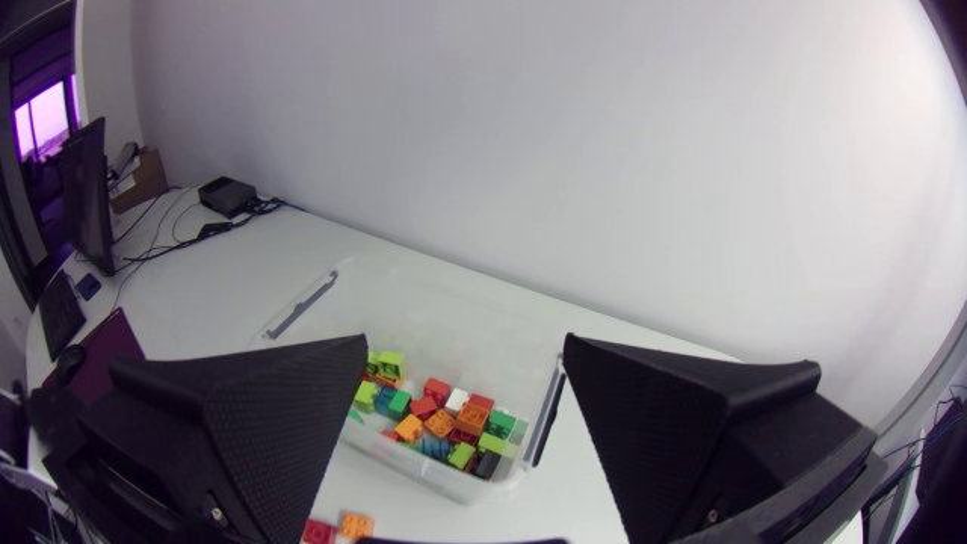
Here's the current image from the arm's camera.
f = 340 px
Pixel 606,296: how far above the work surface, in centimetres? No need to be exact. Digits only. 3
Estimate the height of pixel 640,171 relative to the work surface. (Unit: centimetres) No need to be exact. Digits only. 27
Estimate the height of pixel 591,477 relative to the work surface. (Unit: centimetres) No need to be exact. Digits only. 0
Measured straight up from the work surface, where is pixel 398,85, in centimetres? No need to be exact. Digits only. 34
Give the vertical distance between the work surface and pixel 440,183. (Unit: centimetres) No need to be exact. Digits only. 16
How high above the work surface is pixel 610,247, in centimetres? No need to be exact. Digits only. 13
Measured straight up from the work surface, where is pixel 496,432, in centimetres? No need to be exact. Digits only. 3
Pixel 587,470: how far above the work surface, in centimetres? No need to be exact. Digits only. 0
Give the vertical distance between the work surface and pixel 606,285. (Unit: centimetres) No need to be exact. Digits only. 5
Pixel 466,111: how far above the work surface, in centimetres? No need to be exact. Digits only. 31
